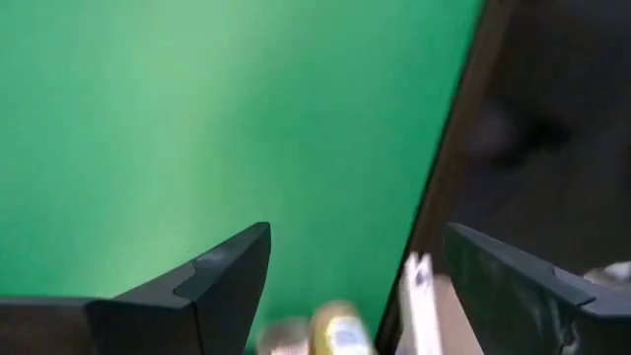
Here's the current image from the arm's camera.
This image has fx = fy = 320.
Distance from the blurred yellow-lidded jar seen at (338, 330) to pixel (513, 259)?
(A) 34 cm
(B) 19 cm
B

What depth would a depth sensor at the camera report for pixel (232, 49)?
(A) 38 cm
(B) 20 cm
B

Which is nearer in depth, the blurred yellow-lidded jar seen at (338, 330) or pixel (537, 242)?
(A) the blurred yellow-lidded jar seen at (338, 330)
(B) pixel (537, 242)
A

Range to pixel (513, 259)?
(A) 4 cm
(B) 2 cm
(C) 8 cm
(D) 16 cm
C

